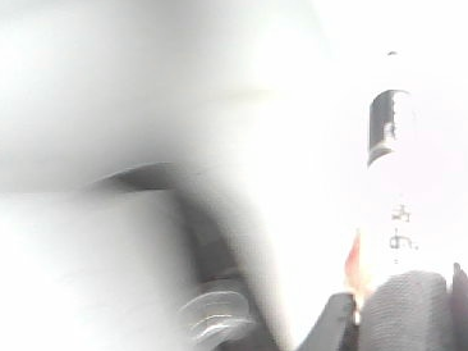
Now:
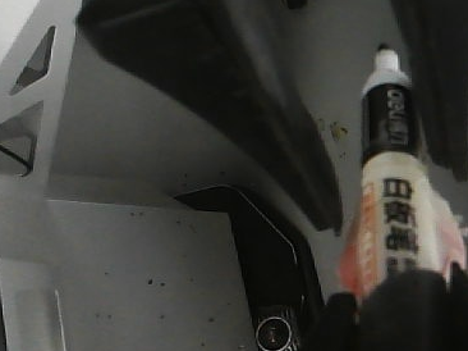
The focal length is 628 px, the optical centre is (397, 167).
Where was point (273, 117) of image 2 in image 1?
moved
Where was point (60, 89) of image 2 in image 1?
out of view
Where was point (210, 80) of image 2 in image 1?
moved
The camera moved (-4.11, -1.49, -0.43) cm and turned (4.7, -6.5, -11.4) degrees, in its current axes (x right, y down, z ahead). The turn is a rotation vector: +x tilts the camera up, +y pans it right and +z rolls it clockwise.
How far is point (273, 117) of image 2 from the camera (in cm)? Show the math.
In image 1: it moved, so can't triangulate
Estimated depth ≈ 13.3 cm
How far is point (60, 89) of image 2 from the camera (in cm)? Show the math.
In image 1: out of view, so can't triangulate
Estimated depth ≈ 50.7 cm
